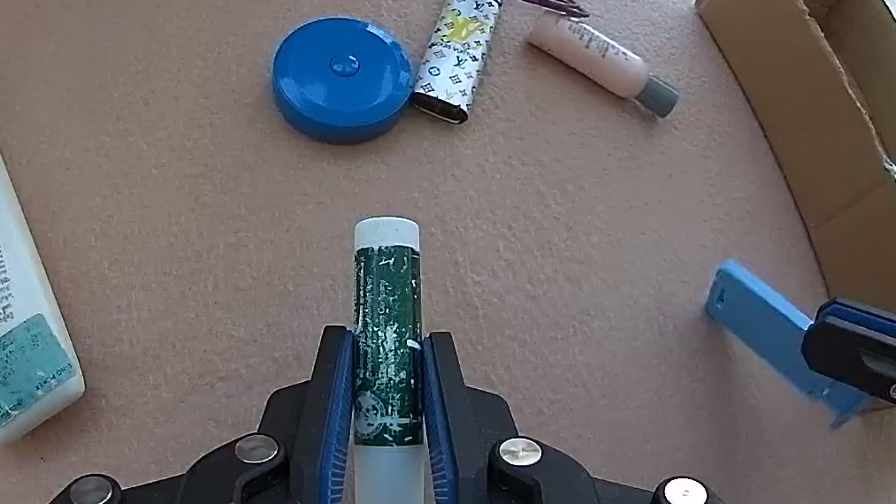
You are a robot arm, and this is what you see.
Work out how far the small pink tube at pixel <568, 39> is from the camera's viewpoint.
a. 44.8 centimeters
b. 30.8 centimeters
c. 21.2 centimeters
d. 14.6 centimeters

c

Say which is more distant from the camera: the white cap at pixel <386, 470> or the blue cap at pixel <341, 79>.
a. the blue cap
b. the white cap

a

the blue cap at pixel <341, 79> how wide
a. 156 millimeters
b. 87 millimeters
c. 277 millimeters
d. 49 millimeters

d

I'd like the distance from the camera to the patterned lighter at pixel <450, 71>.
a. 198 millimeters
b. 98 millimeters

a

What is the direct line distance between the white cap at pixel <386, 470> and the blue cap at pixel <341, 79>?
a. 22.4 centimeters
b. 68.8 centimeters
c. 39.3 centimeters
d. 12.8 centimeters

d

